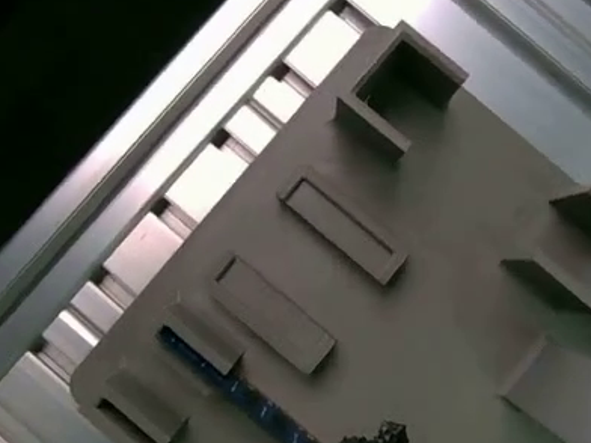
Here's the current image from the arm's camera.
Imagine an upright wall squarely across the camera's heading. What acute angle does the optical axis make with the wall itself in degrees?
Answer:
4
